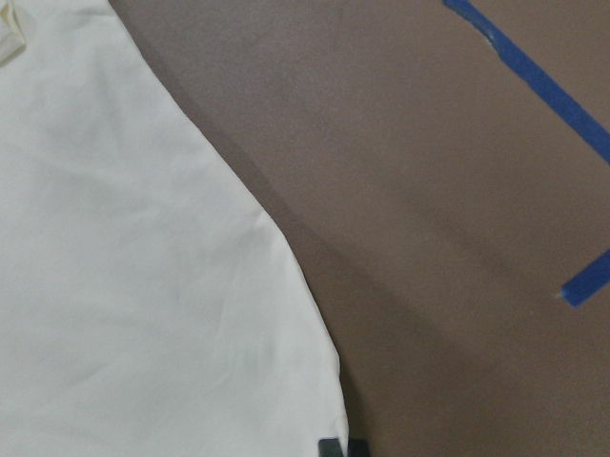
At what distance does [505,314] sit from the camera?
190mm

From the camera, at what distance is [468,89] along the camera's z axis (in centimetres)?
21.2

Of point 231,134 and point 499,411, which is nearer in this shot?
point 499,411

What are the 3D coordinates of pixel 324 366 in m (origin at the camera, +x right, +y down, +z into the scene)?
(0.008, 0.059, 0.186)

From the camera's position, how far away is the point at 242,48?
0.237 m

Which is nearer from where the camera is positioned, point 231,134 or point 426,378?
point 426,378

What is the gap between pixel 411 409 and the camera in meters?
0.190

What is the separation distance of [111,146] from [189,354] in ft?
0.383

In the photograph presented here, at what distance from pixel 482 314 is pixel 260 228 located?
0.107 metres

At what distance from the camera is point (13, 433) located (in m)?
0.215

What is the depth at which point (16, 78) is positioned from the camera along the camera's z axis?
0.831 feet

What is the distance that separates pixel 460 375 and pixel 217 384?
10.8 centimetres

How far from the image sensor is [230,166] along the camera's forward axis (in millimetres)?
225

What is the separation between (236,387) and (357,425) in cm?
5.6

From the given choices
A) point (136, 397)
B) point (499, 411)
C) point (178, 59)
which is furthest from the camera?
point (178, 59)

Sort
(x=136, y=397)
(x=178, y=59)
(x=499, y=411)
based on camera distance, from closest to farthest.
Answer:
(x=499, y=411), (x=136, y=397), (x=178, y=59)

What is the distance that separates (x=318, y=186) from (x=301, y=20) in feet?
0.302

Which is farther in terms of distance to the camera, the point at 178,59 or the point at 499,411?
the point at 178,59

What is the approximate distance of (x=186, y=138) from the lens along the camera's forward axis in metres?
0.225

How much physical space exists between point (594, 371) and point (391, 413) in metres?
0.085

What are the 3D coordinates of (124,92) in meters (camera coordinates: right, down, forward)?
(-0.098, -0.073, 0.238)

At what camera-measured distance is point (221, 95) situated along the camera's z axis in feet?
0.766

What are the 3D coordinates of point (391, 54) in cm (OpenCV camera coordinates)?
(4.3, -8.7, 22.2)
